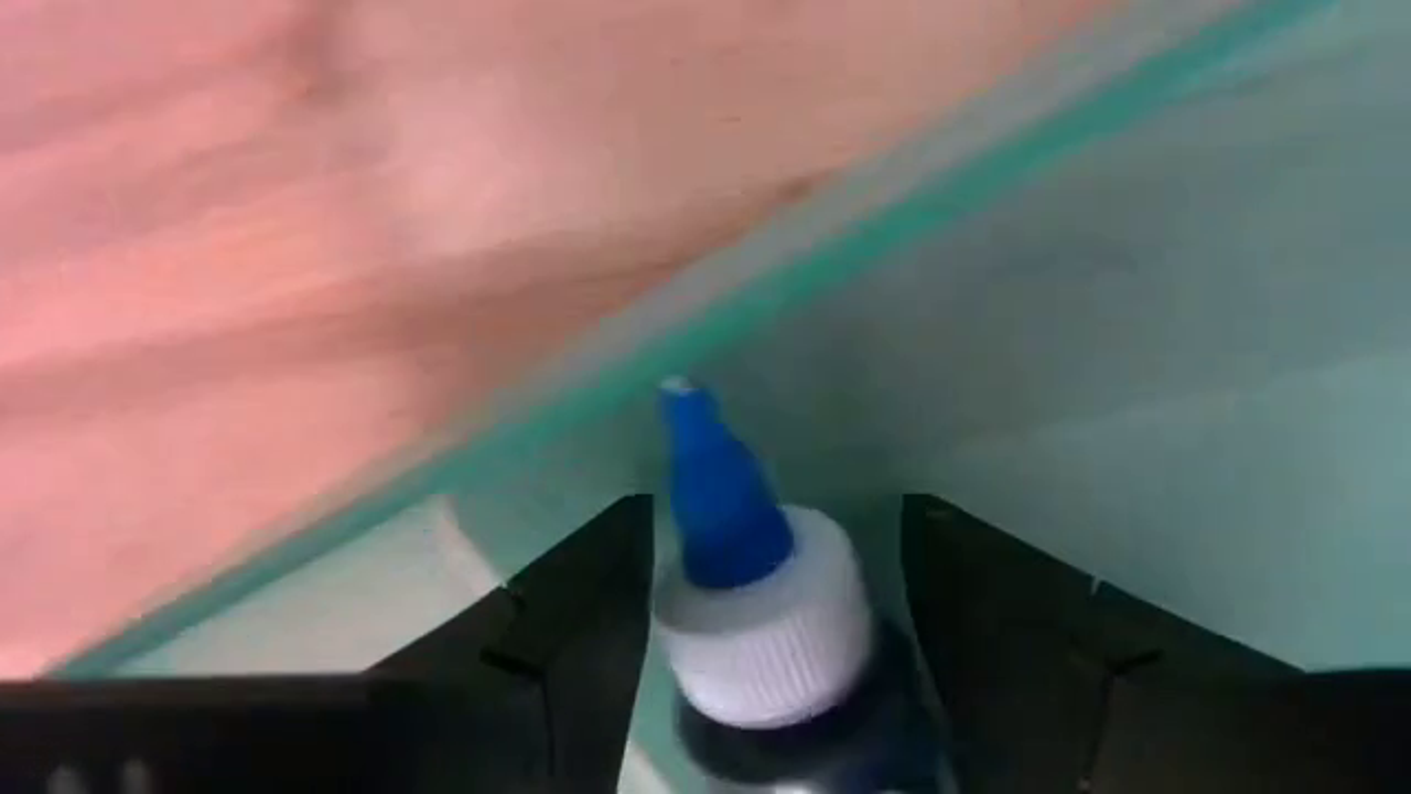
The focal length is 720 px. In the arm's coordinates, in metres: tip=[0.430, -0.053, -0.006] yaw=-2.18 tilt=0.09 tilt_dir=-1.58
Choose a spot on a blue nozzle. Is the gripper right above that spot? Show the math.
Blue nozzle: pixel (704, 497)
Spot straight below the gripper: (786, 522)
Gap right in the picture ≈ -0.014 m
Gap up in the picture ≈ 0.009 m
Picture right, in the arm's axes = (cos(yaw), sin(yaw)) = (cos(-2.18), sin(-2.18)) = (-0.572, -0.820)
Picture up, in the arm's axes = (-sin(yaw), cos(yaw)) = (0.820, -0.572)
Move = gap right · picture right + gap up · picture up = -0.014 · (-0.572, -0.820) + 0.009 · (0.820, -0.572) = (0.015, 0.006) m
Target = tip + move = (0.430, -0.053) + (0.015, 0.006) = (0.445, -0.047) m
Length of the move = √(0.015² + 0.006²) = 0.016 m
Lined up (within 0.02 m)? 0.016 < 0.02, so yes
